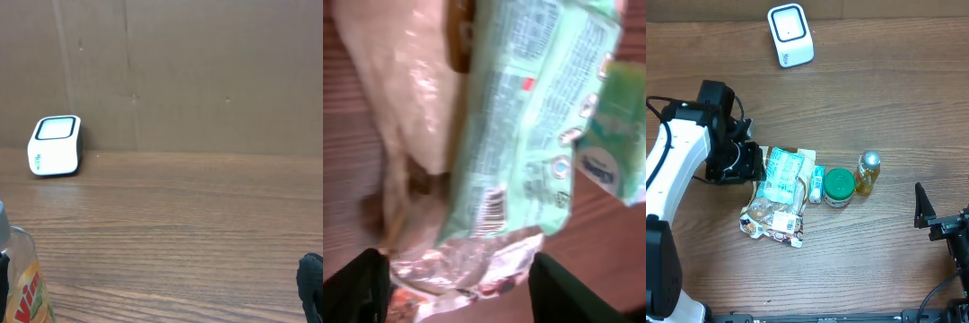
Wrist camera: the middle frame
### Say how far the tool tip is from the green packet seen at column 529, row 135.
The fingertips are 6.9 cm from the green packet seen at column 529, row 135.

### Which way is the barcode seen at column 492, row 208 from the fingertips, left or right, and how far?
For the barcode seen at column 492, row 208: 1.8 cm to the right.

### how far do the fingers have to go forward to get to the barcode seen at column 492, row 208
About 4.4 cm.

